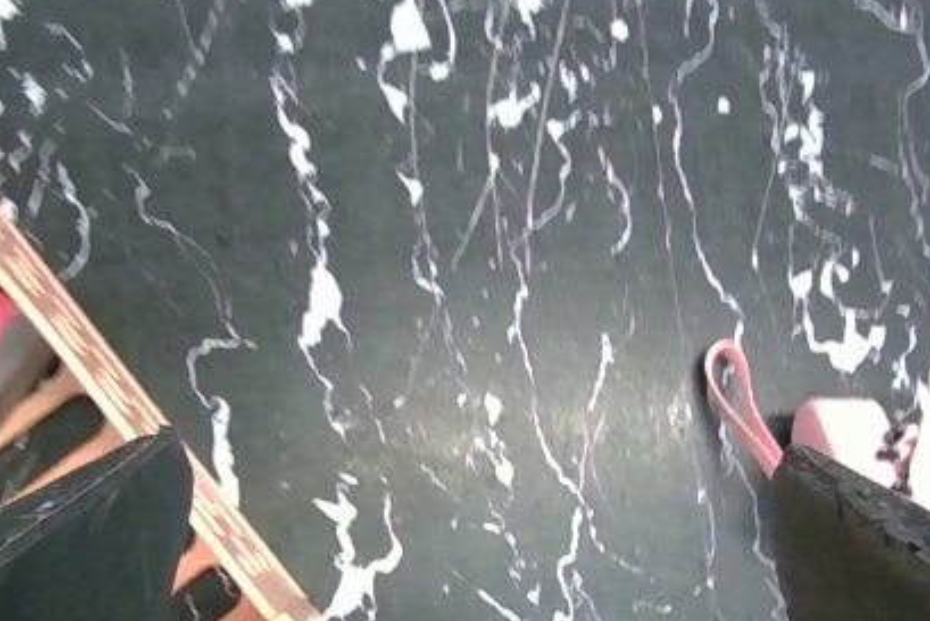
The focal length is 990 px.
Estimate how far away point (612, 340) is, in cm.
35.0
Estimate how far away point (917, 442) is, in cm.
31.0
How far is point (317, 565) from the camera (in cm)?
32.1
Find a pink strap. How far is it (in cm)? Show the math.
Position in the image: (742, 412)
Endpoints: (715, 345), (764, 472)
Apparent span = √((764 - 715)² + (472 - 345)²) = 136 px
True span ≈ 4.8 cm
Depth = focal length × true span / apparent span = 990 × 4.8 / 136 = 34.9 cm
